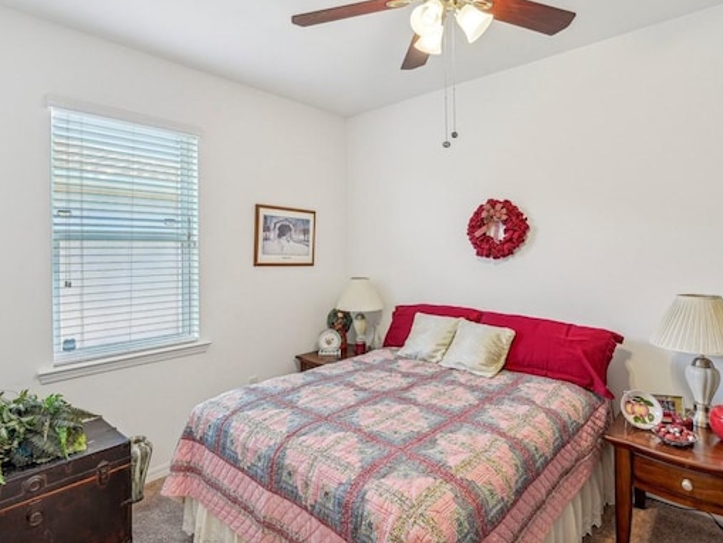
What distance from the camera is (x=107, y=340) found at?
2476 mm

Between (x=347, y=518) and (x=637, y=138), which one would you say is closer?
(x=347, y=518)

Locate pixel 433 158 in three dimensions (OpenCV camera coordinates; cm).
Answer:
(57, -90, 339)

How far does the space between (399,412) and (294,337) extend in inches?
71.1

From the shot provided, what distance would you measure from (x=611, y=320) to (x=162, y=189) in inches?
115

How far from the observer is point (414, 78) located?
3.07 metres

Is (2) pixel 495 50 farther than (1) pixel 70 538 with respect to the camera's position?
Yes

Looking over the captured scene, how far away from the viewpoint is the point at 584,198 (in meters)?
2.70

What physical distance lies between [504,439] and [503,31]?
219cm

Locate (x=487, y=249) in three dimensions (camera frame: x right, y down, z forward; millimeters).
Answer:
(885, -156, 3038)

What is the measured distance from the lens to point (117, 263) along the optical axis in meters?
2.50

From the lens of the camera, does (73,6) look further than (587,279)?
No

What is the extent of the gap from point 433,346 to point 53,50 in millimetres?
2779

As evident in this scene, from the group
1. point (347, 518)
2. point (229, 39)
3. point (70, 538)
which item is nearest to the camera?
point (347, 518)

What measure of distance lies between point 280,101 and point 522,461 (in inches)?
117

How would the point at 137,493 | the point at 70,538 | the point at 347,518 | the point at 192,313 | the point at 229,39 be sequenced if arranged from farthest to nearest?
the point at 192,313, the point at 229,39, the point at 137,493, the point at 70,538, the point at 347,518

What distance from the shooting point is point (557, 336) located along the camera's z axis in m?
2.56

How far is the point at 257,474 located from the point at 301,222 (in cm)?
226

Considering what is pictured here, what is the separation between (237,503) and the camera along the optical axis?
1722 millimetres

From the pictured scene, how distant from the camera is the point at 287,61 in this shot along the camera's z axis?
2745 millimetres

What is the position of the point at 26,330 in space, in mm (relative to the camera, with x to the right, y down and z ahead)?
(-1764, 310, 2151)

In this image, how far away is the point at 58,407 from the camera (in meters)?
1.77

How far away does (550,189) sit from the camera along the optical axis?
283 cm
